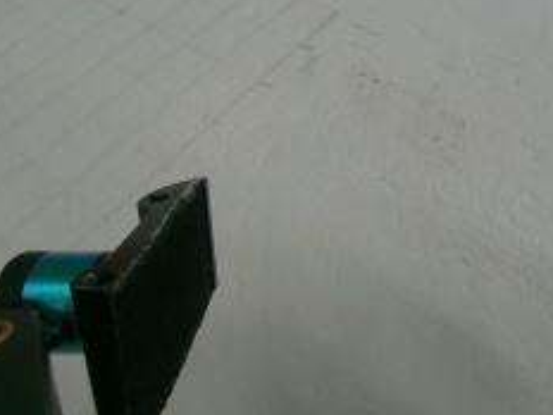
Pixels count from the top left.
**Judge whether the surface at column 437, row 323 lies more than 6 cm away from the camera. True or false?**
True

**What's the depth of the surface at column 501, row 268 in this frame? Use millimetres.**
137 mm

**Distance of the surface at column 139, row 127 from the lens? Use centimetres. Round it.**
18 cm

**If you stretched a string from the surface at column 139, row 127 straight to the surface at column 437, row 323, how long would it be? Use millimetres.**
118 mm

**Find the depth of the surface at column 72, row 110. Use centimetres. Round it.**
19 cm

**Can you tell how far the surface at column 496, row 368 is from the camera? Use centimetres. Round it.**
12 cm

